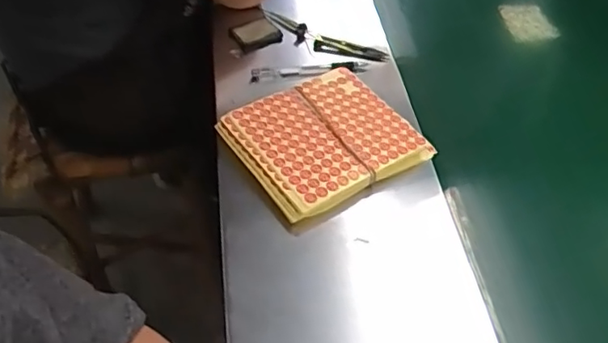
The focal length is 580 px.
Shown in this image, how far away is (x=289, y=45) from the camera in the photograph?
788 millimetres

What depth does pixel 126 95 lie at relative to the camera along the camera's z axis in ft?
2.589

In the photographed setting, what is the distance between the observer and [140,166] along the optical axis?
0.959 m

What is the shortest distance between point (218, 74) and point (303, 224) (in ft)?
0.847

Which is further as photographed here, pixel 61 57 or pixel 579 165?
pixel 579 165

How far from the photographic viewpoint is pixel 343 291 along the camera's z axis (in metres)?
0.547

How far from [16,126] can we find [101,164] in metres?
0.170

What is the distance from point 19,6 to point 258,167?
13.57 inches

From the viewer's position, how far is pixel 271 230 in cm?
59.6

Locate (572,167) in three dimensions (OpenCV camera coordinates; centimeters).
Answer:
(87.8, -1.2, 191.0)

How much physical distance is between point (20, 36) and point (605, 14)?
1.335m

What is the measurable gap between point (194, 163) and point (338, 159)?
366 mm

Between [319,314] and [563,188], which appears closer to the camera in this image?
[319,314]

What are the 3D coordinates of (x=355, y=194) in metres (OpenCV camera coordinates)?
(0.055, 0.025, 0.623)

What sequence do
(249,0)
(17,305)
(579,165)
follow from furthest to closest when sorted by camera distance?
(579,165)
(249,0)
(17,305)

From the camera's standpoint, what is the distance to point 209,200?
3.898 feet

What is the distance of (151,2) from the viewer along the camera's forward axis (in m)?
0.693

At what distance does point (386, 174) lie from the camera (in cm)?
64.7

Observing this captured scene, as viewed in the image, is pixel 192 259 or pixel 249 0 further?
pixel 192 259

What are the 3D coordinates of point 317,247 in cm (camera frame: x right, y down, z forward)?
(1.3, 7.6, 58.1)

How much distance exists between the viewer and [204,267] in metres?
1.152

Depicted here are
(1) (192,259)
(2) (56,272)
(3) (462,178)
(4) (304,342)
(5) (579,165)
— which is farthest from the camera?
(3) (462,178)

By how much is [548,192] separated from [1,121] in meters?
1.715
